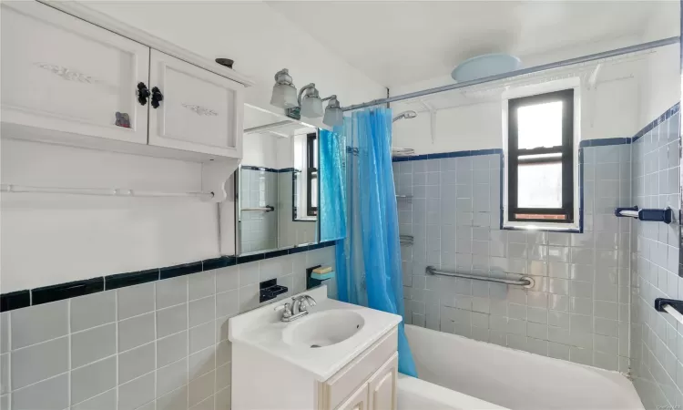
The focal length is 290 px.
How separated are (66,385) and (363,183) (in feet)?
4.83

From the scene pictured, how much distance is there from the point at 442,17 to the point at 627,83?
1.19 m

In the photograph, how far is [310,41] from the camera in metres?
1.75

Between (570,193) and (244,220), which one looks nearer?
(244,220)

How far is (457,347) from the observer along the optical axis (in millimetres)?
2043

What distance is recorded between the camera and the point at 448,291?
2221 mm

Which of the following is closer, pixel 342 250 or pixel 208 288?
pixel 208 288

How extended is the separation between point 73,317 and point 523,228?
2.32 metres

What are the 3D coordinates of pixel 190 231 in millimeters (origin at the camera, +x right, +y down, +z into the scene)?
(-607, 108, 1150)

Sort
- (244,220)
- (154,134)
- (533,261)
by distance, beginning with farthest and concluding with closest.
1. (533,261)
2. (244,220)
3. (154,134)

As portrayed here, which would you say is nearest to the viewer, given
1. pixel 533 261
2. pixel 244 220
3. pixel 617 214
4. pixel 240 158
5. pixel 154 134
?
pixel 154 134

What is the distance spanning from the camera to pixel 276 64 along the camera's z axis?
1.53 meters

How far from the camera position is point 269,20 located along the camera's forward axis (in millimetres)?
1491

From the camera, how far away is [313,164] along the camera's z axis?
1.68 meters

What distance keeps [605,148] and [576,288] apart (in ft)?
2.91

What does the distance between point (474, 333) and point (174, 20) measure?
2554mm

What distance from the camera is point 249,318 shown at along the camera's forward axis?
4.31ft

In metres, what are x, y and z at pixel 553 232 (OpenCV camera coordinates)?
(1.39, 0.18, 1.87)

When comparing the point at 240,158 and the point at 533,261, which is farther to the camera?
the point at 533,261

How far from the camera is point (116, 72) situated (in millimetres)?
775

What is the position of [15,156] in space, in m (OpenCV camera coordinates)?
(-0.86, -0.13, 0.76)

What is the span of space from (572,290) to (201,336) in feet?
7.07

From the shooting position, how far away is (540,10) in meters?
1.48
